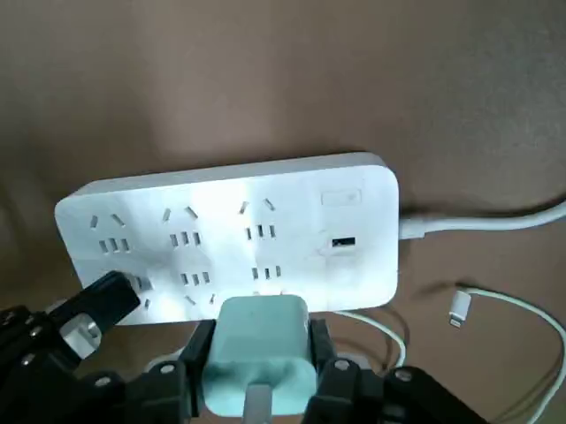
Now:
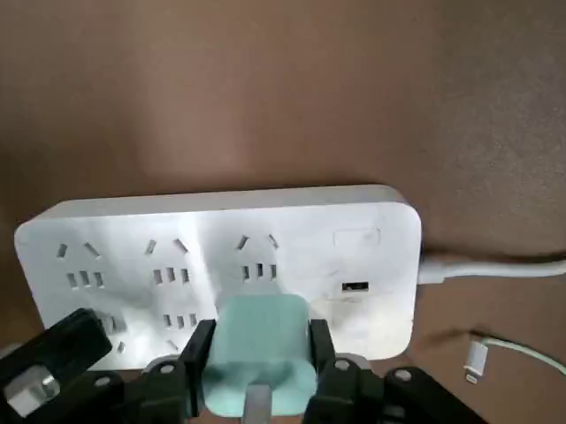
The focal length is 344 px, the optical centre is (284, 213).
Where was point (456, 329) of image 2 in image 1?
[444, 281]
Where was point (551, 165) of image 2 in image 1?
[518, 126]
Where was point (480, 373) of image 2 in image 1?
[463, 318]
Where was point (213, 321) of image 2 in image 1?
on the gripper
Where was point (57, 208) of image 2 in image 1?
[88, 187]
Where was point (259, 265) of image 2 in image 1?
[259, 226]
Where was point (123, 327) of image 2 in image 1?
[148, 285]
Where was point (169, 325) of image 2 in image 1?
[186, 282]
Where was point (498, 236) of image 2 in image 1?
[474, 194]
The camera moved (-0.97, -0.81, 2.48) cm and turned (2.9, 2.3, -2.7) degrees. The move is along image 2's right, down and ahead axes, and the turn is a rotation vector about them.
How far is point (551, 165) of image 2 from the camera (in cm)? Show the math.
Same point in image 1: (518, 126)
Lens distortion: small
With the camera's turn undone = (518, 126) rotated by (-2.9, -2.3, 2.7) degrees = (499, 157)
Parallax in x = 499 - 551 = -52 px
Pixels from centre = 499 - 284 = 215 px
Depth = (focal length * move right - pixels from centre * move ahead) / parallax = (344 * (-0.97) - 215 * 2.48) / (-52) = (-333.68 - 533.2) / (-52) = -866.88 / (-52) = 16.7 cm
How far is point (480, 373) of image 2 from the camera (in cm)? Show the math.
Same point in image 1: (463, 318)
Lens distortion: small
With the camera's turn undone = (463, 318) rotated by (-2.9, -2.3, 2.7) degrees = (443, 343)
Parallax in x = 443 - 480 = -37 px
Pixels from centre = 443 - 284 = 159 px
Depth = (focal length * move right - pixels from centre * move ahead) / parallax = (344 * (-0.97) - 159 * 2.48) / (-37) = (-333.68 - 394.32) / (-37) = -728 / (-37) = 19.7 cm
